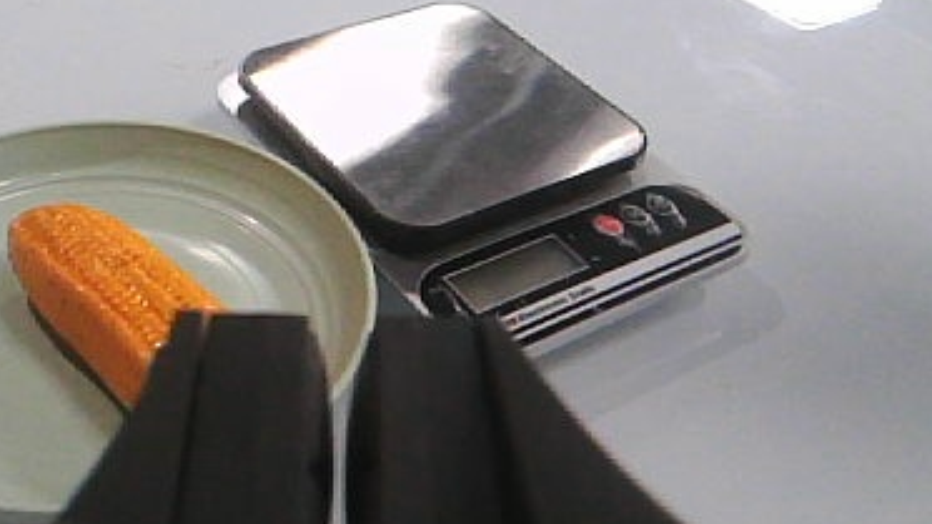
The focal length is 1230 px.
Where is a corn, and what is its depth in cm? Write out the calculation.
Position in the image: (108, 294)
Edge pixels: (55, 332), (143, 236)
Size in the image = sqrt((143 - 55)^2 + (332 - 236)^2) = 130 px
Real size ≈ 4.4 cm
Distance from the camera = focal length * real size / size in the image = 1230 * 4.4 / 130 = 41.6 cm
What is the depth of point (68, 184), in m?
0.51
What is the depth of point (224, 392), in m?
0.10
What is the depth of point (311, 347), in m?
0.11
